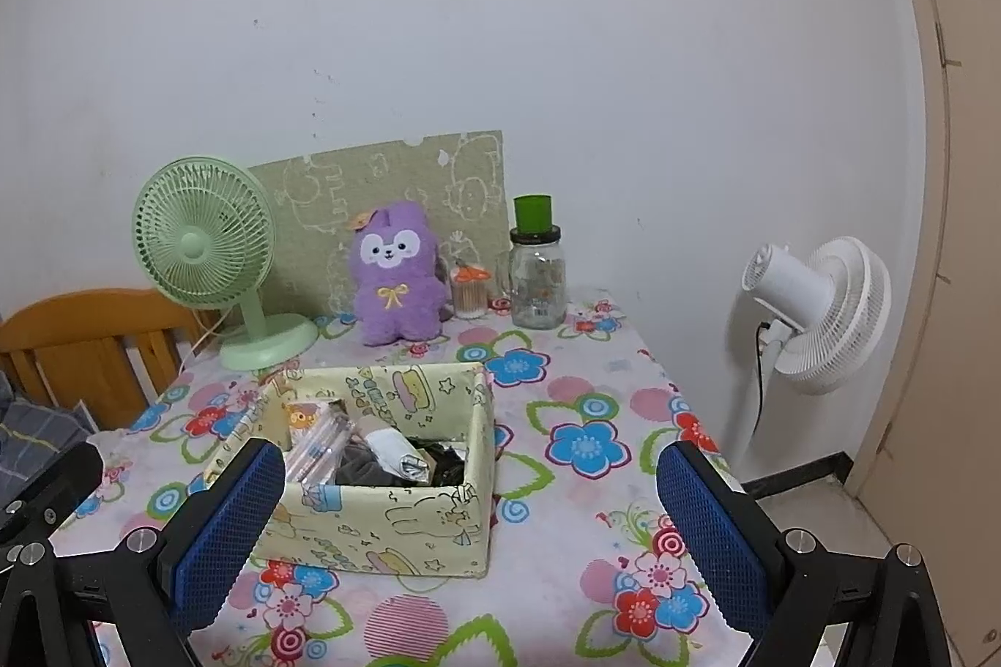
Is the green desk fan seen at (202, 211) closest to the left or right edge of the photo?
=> left
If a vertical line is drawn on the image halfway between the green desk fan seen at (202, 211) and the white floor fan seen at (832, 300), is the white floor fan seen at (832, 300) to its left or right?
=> right
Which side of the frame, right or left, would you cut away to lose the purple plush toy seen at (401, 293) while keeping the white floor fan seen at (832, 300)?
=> left
